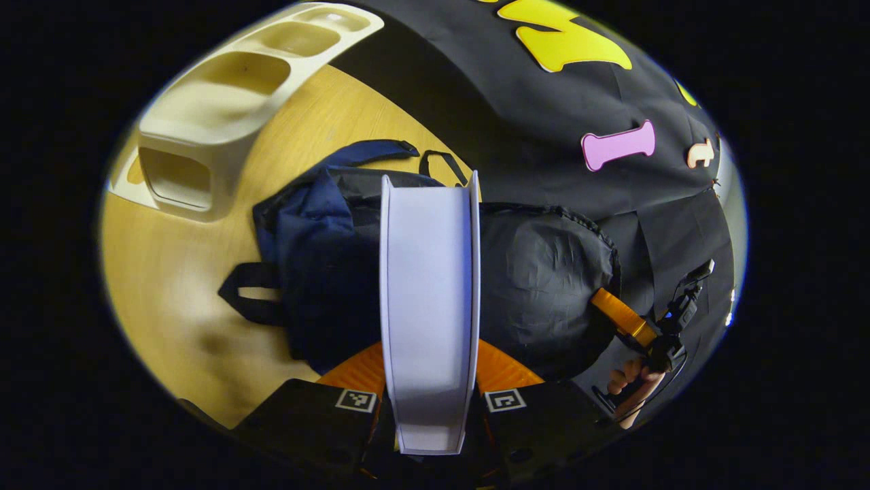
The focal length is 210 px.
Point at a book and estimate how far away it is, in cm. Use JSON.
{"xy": [429, 299], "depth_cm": 9.3}
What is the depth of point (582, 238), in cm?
22.6
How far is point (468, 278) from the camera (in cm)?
9.5
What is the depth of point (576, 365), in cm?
19.5
